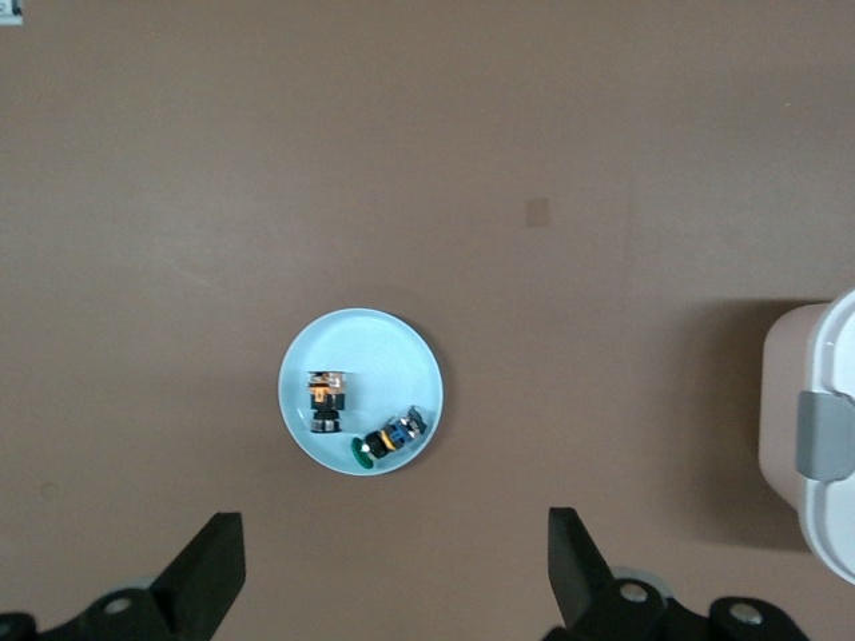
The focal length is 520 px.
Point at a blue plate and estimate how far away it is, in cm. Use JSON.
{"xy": [388, 361], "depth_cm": 57.5}
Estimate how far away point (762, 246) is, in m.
0.513
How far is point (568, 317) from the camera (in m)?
0.544
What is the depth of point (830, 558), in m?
0.381
